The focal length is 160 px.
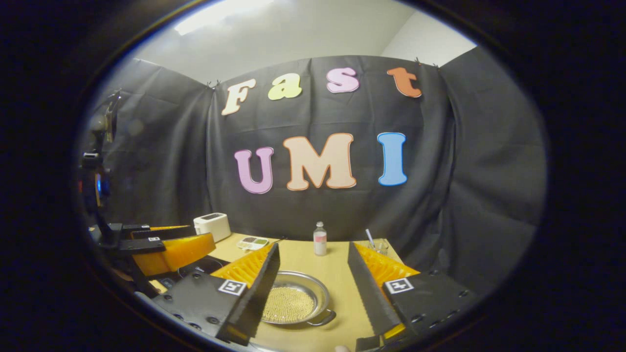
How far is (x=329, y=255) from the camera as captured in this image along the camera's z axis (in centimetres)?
71.0

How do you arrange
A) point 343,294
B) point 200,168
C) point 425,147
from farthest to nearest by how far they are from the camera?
point 200,168, point 425,147, point 343,294

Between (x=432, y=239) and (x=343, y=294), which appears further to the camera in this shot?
(x=432, y=239)

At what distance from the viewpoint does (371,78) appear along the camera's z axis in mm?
770

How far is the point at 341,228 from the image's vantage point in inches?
34.64

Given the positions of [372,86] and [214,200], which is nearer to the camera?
[372,86]

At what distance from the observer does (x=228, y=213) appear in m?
0.988

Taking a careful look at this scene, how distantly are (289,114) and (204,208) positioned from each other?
0.976 metres

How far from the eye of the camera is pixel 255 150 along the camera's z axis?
928 mm

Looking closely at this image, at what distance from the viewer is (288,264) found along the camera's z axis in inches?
24.51

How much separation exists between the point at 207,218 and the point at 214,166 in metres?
0.441

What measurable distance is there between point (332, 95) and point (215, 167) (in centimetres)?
97.4

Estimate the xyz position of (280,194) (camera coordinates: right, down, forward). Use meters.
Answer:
(-0.197, 0.097, 0.920)

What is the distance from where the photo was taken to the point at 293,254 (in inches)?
28.41

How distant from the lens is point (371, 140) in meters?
0.815

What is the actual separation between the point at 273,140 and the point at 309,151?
0.238 meters

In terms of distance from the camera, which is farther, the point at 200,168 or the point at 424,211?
the point at 200,168

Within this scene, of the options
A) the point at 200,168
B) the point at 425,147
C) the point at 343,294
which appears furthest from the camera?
the point at 200,168

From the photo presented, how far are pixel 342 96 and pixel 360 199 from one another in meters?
0.705

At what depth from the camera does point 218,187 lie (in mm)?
992

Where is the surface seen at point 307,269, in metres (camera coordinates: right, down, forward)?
(-0.027, 0.442, 0.587)

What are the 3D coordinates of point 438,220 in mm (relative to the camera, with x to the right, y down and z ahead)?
(818, 295, 756)

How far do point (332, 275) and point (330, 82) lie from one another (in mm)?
1185
